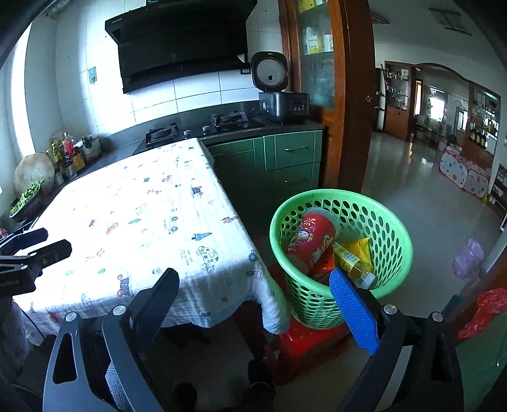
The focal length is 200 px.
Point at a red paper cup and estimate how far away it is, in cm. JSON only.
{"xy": [312, 242], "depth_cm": 33.7}
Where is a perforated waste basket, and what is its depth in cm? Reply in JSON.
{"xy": [342, 247], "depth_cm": 40.9}
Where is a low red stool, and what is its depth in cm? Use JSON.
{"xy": [314, 345], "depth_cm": 37.4}
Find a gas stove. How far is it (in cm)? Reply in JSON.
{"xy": [196, 128], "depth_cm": 111.3}
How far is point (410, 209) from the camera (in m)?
1.508
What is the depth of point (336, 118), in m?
0.970
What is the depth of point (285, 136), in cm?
101.6
